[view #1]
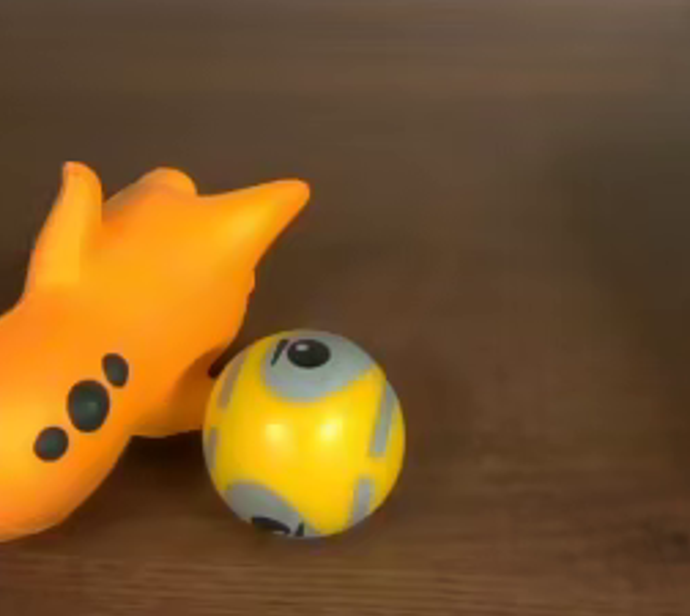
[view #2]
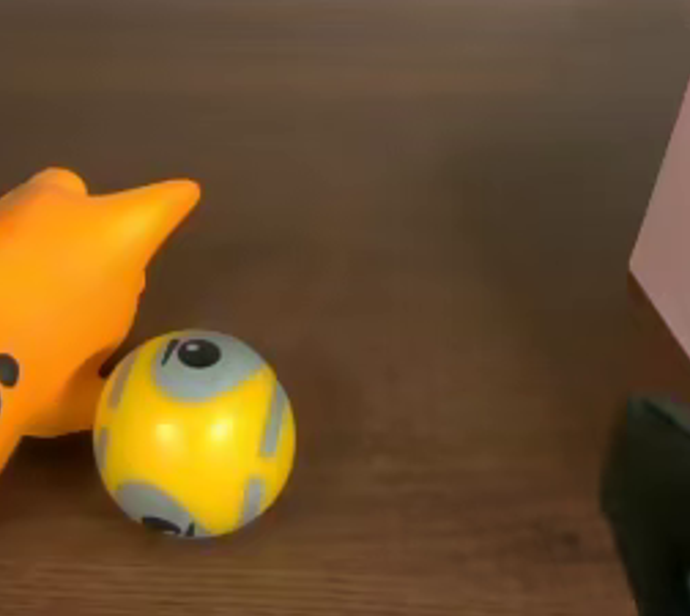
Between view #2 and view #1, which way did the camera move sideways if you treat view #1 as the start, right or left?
right
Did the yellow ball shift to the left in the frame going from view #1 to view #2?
yes
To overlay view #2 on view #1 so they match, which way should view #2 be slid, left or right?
right
